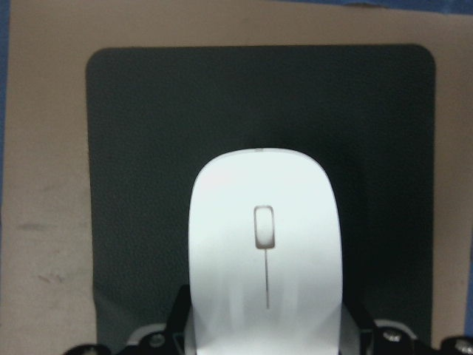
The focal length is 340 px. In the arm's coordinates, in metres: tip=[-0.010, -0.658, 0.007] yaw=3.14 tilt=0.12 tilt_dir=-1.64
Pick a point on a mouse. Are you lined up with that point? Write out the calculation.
Mouse: at (264, 245)
Going straight down, the gripper lands at: (263, 302)
Gap right in the image ≈ 0.000 m
Gap up in the image ≈ 0.031 m
Image right, in the arm's axes = (cos(yaw), sin(yaw)) = (cos(3.14), sin(3.14)) = (-1.000, 0.002)
Image up, in the arm's axes = (-sin(yaw), cos(yaw)) = (-0.002, -1.000)
Move = gap right × image right + gap up × image up = 0.000 × (-1.000, 0.002) + 0.031 × (-0.002, -1.000) = (0.000, -0.031) m
Goal = tip + move = (-0.010, -0.658) + (0.000, -0.031) = (-0.010, -0.689) m
Distance to move = √(0.000² + (-0.031)²) = 0.031 m
Lined up (within 0.02 m)? 0.031 ≥ 0.02, so no
